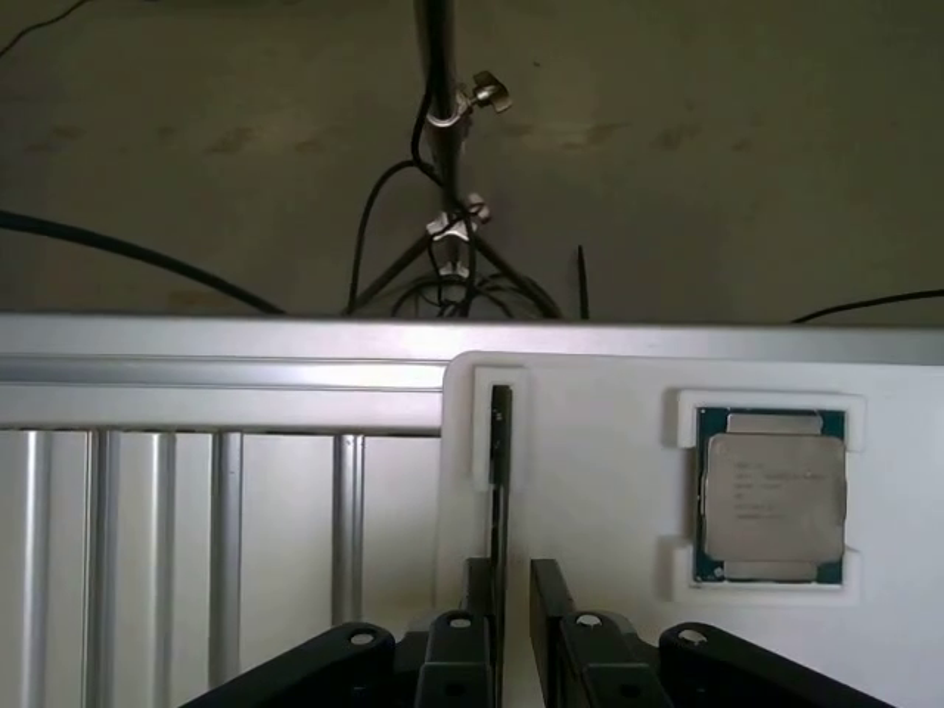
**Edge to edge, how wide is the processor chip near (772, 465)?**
~4.3 centimetres

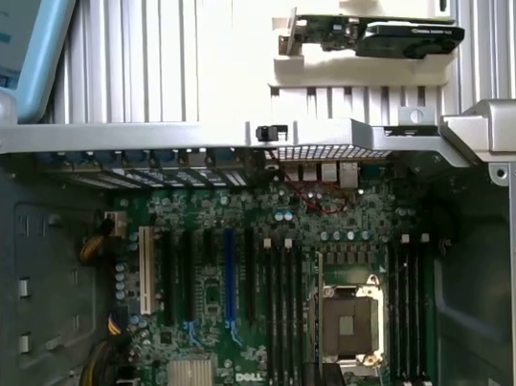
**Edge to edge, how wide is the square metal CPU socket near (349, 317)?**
~5.6 centimetres

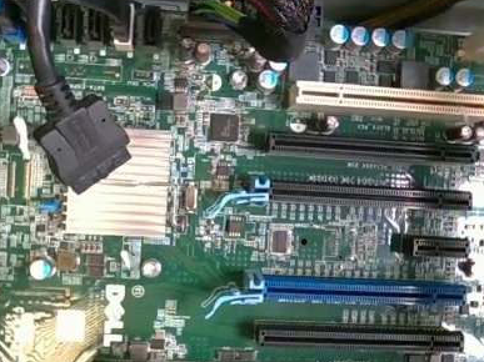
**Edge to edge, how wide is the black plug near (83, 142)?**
~2.2 centimetres

